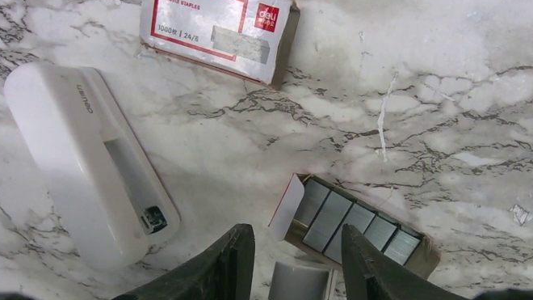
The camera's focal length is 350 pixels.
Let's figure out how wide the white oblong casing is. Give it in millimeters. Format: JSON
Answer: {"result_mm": 48}
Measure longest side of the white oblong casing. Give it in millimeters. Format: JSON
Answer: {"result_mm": 101}
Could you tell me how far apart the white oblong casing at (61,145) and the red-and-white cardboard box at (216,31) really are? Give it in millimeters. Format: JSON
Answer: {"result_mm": 87}
